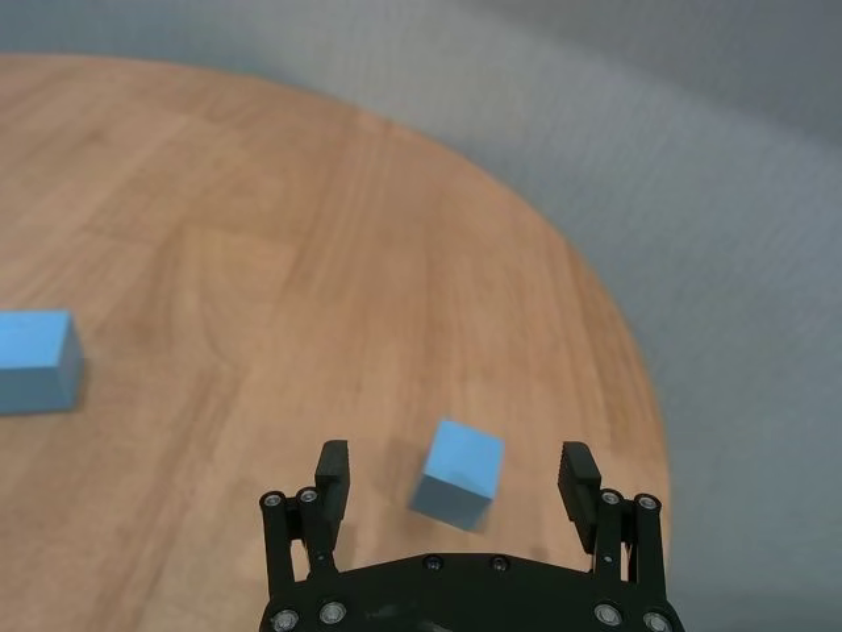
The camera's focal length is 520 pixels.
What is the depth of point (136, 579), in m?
0.18
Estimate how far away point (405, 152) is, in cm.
47.0
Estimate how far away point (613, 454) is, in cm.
27.6
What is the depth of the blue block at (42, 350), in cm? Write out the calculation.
True size ~ 4.1 cm
Endpoints: (42, 311), (42, 411)
Size in pixels = 411 - 311 = 100 px
Distance = focal length * true size / size in pixels = 520 * 4.1 / 100 = 21.3 cm
